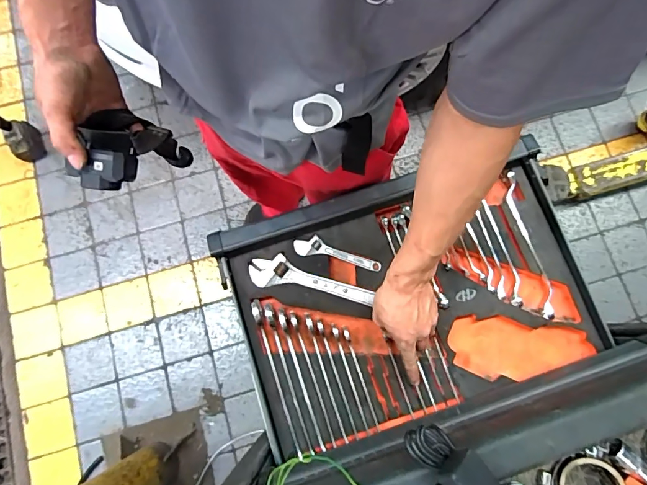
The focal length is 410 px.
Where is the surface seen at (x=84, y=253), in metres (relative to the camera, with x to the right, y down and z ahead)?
(-0.824, 0.038, 1.467)

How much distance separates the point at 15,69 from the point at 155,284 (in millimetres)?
1011

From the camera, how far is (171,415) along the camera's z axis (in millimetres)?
1360

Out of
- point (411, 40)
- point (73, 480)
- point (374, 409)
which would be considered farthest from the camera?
point (73, 480)

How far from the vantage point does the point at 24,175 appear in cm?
155.0

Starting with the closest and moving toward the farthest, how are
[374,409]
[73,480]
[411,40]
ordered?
1. [411,40]
2. [374,409]
3. [73,480]

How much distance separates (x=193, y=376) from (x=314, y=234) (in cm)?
92.6

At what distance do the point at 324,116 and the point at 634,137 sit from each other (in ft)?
5.15

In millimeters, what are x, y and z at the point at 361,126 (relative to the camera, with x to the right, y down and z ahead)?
(45, -133, 465)

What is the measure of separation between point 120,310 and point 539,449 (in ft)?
4.53

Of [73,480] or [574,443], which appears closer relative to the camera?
[574,443]

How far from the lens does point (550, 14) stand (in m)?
0.24

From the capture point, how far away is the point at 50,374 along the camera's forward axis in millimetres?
1410

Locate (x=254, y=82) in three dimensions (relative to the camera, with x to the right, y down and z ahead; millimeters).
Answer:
(-63, -147, 380)

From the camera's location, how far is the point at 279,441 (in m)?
0.62

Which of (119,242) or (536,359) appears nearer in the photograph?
(536,359)

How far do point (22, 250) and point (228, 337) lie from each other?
791 millimetres

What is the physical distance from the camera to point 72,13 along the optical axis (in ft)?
1.45

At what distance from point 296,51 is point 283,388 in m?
0.49

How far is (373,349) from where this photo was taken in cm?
66.3

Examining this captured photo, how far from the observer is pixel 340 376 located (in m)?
0.64

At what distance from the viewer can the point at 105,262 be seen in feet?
4.77
